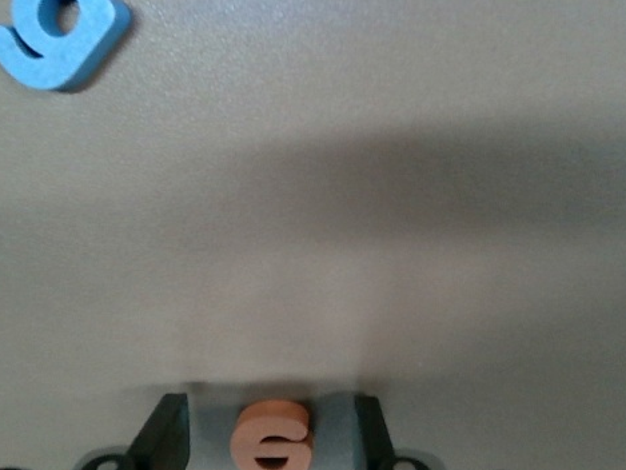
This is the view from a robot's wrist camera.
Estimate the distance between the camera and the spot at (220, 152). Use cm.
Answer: 14.3 cm, roughly.
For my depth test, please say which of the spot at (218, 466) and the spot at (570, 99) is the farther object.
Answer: The spot at (218, 466) lies farther out.
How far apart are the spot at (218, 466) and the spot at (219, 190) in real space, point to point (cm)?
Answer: roughly 9.2 cm
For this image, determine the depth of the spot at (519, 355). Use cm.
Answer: I'd say 15.1 cm.
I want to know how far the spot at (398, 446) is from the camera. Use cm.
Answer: 16.2 cm, roughly.
